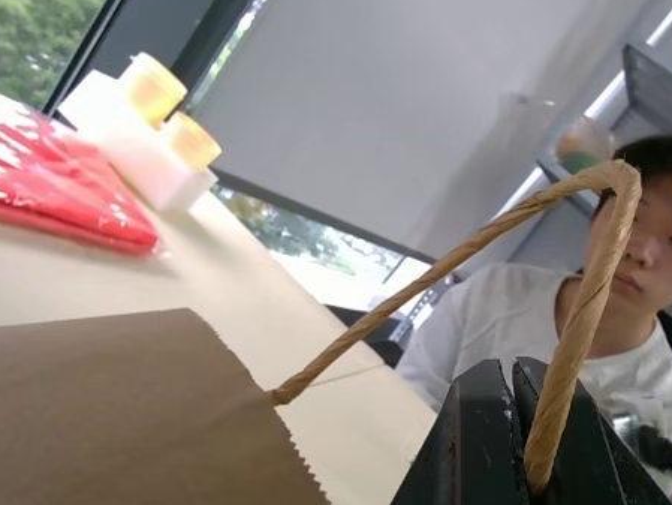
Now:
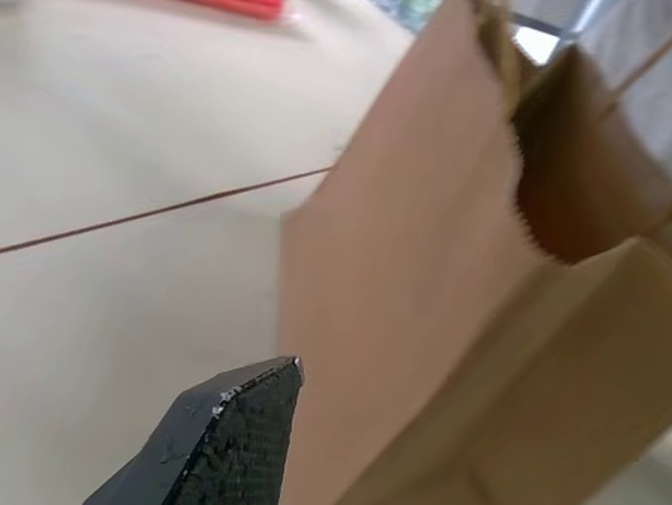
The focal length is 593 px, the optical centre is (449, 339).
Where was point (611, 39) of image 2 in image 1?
[477, 297]
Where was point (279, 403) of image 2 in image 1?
on the gripper
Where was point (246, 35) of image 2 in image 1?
[108, 269]
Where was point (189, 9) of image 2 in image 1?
[50, 240]
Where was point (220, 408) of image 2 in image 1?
on the gripper
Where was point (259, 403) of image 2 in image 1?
on the gripper
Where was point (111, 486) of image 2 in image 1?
on the gripper
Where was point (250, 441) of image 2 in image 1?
on the gripper
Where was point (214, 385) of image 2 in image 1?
on the gripper
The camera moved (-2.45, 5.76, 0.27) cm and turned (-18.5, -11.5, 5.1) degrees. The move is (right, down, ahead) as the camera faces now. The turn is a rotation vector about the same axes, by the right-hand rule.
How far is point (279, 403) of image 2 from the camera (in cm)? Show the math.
In image 1: it moves with the camera, so can't triangulate
Estimated depth ~ 9.0 cm
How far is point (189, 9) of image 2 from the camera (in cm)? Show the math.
In image 1: (50, 240)
Lens distortion: too large to triangulate
Estimated depth ~ 46.1 cm
